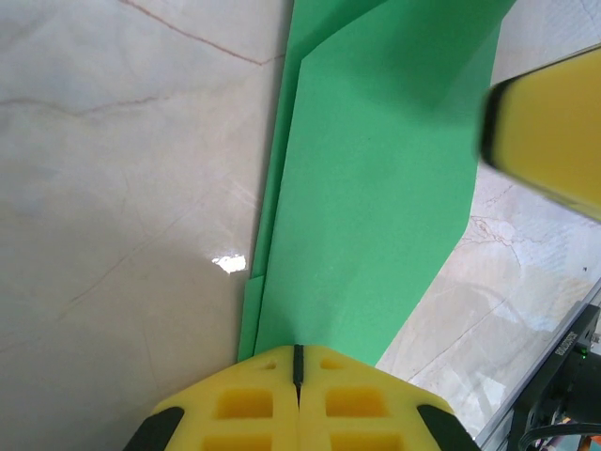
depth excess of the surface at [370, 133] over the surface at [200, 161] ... 0.028 metres
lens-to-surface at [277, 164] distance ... 0.077 metres
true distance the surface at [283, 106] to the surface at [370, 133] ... 0.029 metres
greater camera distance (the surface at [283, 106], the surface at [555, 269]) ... the surface at [555, 269]
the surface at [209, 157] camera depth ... 0.067 metres
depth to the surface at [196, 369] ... 0.076 metres
